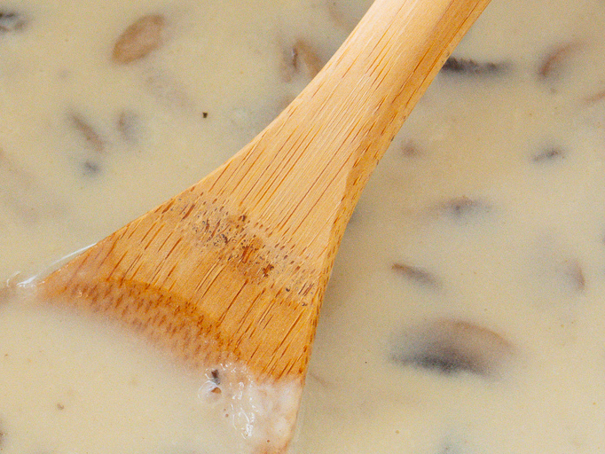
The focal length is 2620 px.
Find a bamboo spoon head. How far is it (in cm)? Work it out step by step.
Location: (217, 290)
Opposite edges: (166, 203), (294, 432)
Span in pixels = sqrt((294 - 166)^2 + (432 - 203)^2) = 262 px
Real span ≈ 5.1 cm
Depth = focal length * real span / span in pixels = 2620 * 5.1 / 262 = 51.0 cm
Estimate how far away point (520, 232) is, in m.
0.53
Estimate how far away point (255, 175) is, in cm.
50.4
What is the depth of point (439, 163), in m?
0.54
